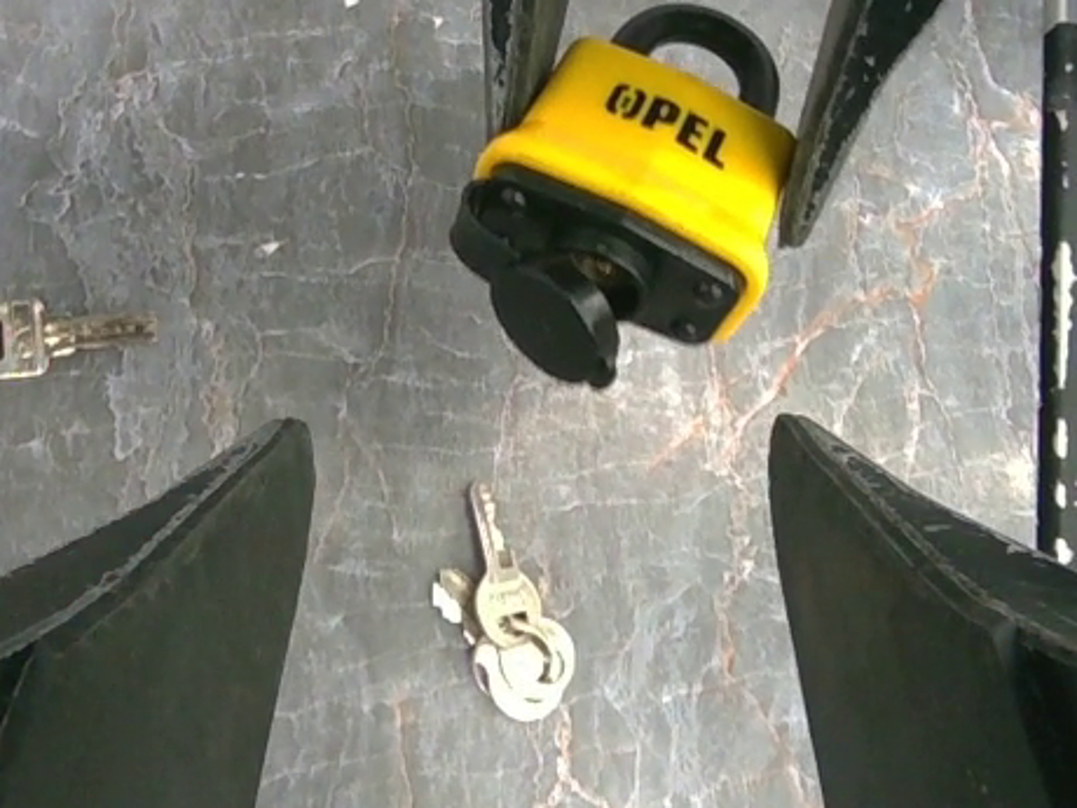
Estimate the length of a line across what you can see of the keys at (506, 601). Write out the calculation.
Real size ≈ 2.1 cm
Edge pixels: (462, 627), (540, 583)
Apparent size = √((540 − 462)² + (627 − 583)²) = 90 px
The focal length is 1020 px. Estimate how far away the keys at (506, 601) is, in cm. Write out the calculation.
Depth = focal length × real size ÷ apparent size = 1020 × 2.1 ÷ 90 = 23.8 cm
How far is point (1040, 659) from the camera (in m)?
0.067
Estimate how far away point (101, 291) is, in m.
0.242
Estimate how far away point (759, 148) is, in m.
0.166
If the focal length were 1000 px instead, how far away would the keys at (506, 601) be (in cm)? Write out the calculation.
Depth = focal length × real size ÷ apparent size = 1000 × 2.1 ÷ 90 = 23.3 cm
